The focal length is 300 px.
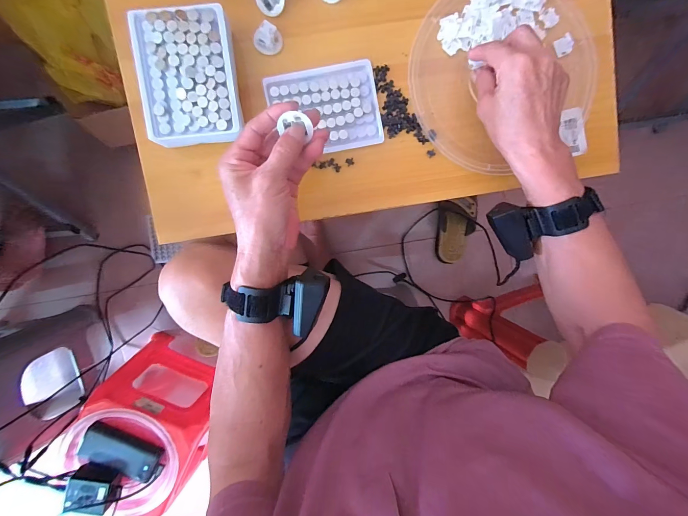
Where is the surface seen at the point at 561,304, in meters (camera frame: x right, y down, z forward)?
(0.253, 0.054, 0.345)

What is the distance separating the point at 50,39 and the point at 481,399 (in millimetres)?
889

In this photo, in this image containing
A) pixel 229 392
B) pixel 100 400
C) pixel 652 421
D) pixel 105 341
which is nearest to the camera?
pixel 652 421

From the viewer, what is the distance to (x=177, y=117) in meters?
0.316

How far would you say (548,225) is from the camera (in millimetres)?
325

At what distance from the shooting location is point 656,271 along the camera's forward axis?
92.6 cm

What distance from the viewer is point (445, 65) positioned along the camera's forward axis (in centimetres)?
35.7

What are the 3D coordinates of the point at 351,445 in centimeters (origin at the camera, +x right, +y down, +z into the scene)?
(0.7, 18.9, 29.8)

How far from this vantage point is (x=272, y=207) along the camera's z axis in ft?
0.861

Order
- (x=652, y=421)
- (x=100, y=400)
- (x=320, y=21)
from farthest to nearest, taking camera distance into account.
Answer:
(x=100, y=400), (x=320, y=21), (x=652, y=421)

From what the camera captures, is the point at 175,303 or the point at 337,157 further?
the point at 337,157

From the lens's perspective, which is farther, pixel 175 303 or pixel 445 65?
pixel 445 65

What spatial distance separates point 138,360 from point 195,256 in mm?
542

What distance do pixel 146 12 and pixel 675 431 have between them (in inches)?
21.90

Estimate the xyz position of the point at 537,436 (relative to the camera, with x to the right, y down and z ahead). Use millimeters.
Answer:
(148, 137, 228)

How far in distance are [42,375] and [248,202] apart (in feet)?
3.035

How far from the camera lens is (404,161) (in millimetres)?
371

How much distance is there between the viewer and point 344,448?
0.296 m

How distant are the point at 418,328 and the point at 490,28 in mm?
378

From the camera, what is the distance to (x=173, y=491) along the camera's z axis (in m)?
0.587

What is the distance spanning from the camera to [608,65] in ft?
1.184

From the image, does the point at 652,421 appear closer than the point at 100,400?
Yes

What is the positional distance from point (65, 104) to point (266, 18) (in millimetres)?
588
